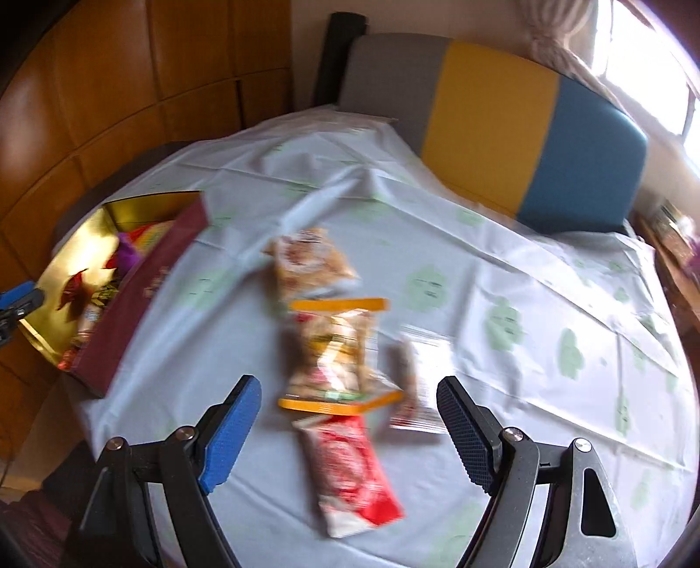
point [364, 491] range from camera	14.1 cm
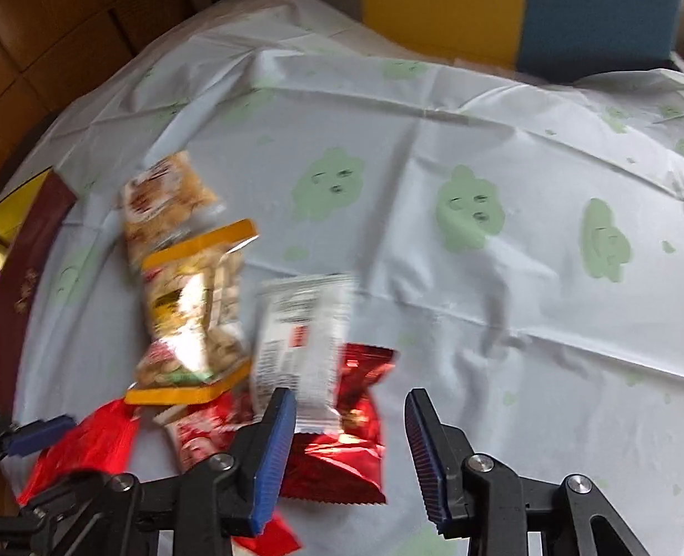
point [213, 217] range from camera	22.2 cm
